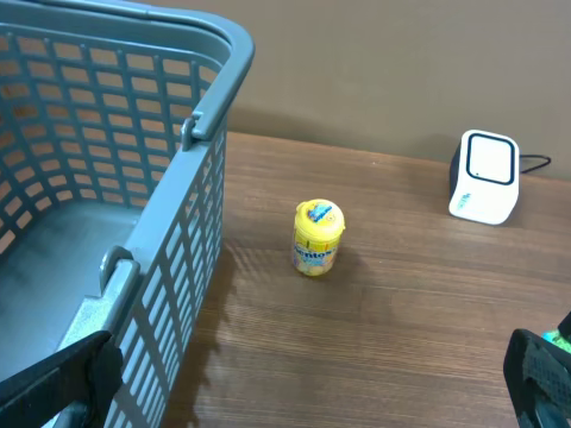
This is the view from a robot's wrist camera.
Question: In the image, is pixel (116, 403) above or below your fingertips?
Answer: below

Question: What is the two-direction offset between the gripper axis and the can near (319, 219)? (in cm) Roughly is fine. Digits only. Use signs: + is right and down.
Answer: [1, 12]

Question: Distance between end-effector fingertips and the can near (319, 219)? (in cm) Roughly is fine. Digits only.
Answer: 34

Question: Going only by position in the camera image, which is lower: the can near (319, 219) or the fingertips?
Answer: the fingertips

